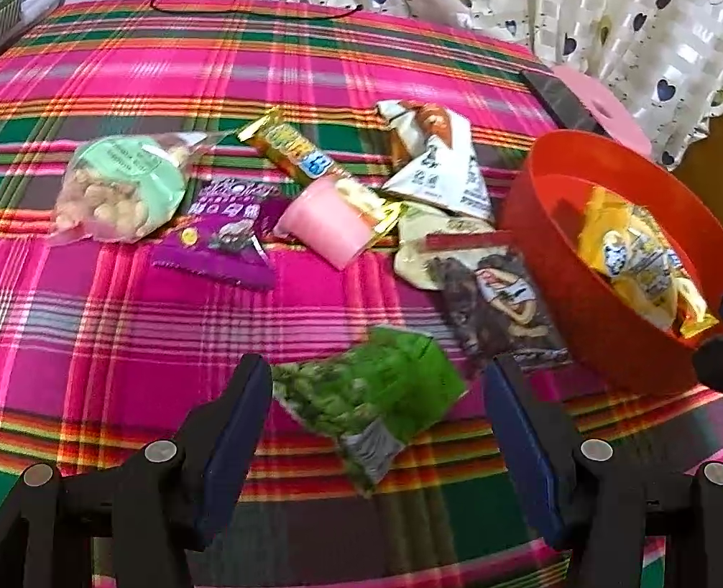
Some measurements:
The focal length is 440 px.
the point at 207,497 or the point at 597,33 nearer to camera -> the point at 207,497
Please tell me the depth of the point at 402,33 as seen from the camera. -> 0.525 metres
Is the distance from the camera to the point at 286,302 smaller than the distance from the camera to the point at 628,482? Yes or no? -> no
